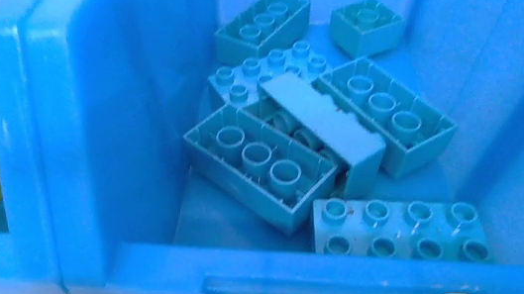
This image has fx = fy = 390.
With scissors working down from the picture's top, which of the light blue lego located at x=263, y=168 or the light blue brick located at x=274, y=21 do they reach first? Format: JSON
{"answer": "the light blue brick"}
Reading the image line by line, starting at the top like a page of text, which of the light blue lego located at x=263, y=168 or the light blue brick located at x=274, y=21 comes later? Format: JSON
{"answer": "the light blue lego"}
